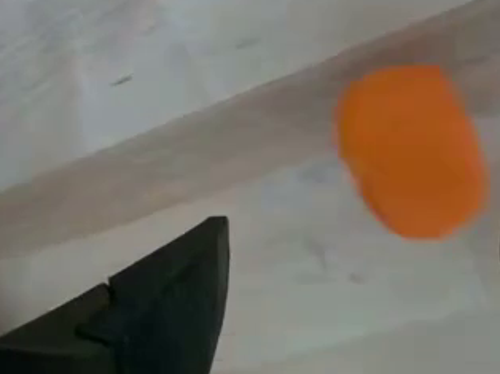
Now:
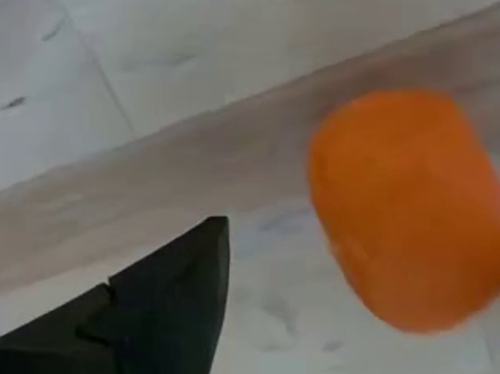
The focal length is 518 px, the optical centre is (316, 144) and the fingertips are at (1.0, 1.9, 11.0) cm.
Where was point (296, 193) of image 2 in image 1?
[329, 148]
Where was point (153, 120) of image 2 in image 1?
[225, 90]
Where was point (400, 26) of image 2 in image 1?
[402, 17]
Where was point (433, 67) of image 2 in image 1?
[427, 49]
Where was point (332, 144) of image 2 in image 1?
[352, 110]
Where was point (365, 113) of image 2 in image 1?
[376, 86]
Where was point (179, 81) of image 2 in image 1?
[245, 61]
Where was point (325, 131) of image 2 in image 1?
[347, 100]
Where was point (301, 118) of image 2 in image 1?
[333, 88]
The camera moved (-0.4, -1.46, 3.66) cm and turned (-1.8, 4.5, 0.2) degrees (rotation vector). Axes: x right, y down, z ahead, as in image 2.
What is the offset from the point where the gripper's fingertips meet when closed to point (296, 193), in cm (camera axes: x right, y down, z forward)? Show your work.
Match in image 1: (329, 148)
Lens distortion: small
Without the rotation = (329, 148) rotated by (1.8, -4.5, -0.2) degrees = (288, 132)
Parallax in y = 132 - 193 = -61 px
Pixels from centre = 132 - 144 = -12 px
Depth = (focal length * move down - pixels from centre * move ahead) / parallax = (518 * (-1.46) - (-12) * 3.66) / (-61) = (-756.28 - (-43.92)) / (-61) = -712.36 / (-61) = 11.7 cm
Right of the camera = (x - centre x) * depth / focal length = (296 - 316) * 11.7 / 518 = -0.5 cm
Down from the camera = (y - centre y) * depth / focal length = (193 - 144) * 11.7 / 518 = 1.1 cm
From the fingertips = (right, down, depth) - fingertips = (-0.5, 1.1, 11.7) - (1.0, 1.9, 11.0) = (-1.5, -0.8, 0.7) cm
Between the fingers? maybe
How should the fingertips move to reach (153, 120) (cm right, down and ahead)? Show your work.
Match in image 1: (225, 90)
Lens distortion: small
Without the rotation = (225, 90) rotated by (1.8, -4.5, -0.2) degrees = (182, 73)
Parallax in y = 73 - 120 = -47 px
Pixels from centre = 73 - 144 = -71 px
Depth = (focal length * move down - pixels from centre * move ahead) / parallax = (518 * (-1.46) - (-71) * 3.66) / (-47) = (-756.28 - (-259.86)) / (-47) = -496.42 / (-47) = 10.6 cm
Right of the camera = (x - centre x) * depth / focal length = (153 - 316) * 10.6 / 518 = -3.3 cm
Down from the camera = (y - centre y) * depth / focal length = (120 - 144) * 10.6 / 518 = -0.5 cm
From the fingertips = (right, down, depth) - fingertips = (-3.3, -0.5, 10.6) - (1.0, 1.9, 11.0) = (-4.3, -2.4, -0.4) cm
Between the fingers? no
